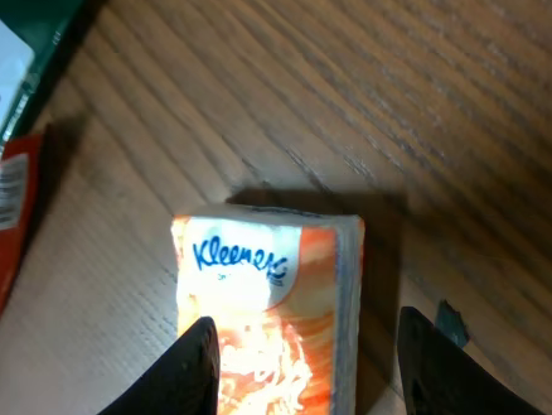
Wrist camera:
- Tell me the gap between the fingertips and the packet at <270, 260>. (in cm) A rough figure will do.
- 2 cm
